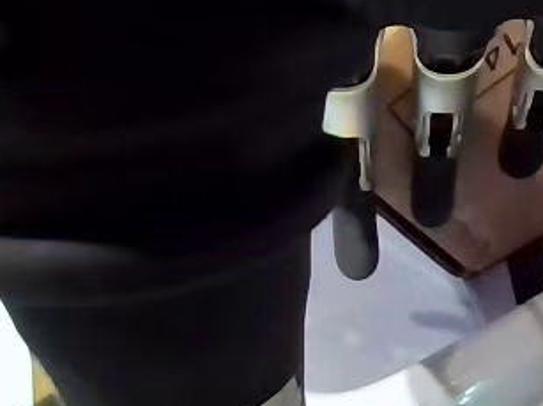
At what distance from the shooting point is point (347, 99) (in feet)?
0.43

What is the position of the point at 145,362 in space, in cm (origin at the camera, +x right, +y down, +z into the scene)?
(-1.3, 1.7, 5.8)

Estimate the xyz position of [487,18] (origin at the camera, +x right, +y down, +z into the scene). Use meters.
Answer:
(0.029, -0.024, 0.072)

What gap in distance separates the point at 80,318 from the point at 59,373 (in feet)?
0.03

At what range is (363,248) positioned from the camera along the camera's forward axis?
153 mm

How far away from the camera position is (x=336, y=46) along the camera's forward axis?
0.06m

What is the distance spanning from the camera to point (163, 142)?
0.05 m

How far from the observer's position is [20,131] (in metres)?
0.05

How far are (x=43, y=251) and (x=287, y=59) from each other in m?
0.03

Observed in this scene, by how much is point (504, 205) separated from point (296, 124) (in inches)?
6.34

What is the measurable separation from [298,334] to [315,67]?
0.107 ft

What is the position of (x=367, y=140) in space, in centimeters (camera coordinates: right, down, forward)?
(2.4, -1.6, 13.8)

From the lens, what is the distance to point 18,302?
5.6 cm

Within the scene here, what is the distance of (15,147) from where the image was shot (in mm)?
51

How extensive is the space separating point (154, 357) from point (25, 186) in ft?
0.07

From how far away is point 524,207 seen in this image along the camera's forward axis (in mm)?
195

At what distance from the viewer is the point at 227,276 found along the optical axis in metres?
0.06
